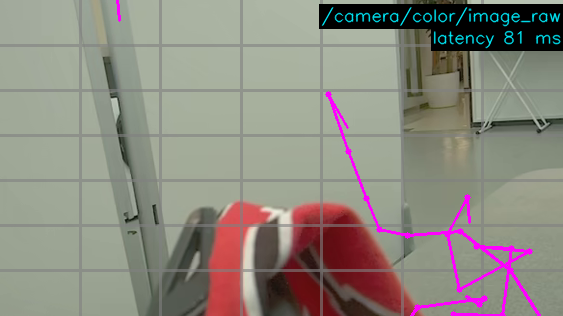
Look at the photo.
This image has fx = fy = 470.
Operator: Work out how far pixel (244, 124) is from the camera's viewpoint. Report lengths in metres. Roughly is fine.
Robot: 0.92 metres
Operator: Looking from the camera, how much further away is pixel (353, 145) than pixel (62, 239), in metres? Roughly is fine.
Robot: 0.64 metres
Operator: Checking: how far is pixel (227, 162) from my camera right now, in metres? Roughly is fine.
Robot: 0.88 metres
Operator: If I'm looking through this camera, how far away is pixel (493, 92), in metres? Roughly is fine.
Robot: 4.18 metres
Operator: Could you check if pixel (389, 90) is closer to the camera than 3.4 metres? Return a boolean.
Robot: True
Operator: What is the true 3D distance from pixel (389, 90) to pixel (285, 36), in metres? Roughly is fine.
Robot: 0.50 metres
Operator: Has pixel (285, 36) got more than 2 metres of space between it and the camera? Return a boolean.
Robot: False
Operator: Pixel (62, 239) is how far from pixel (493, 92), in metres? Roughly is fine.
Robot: 4.13 metres
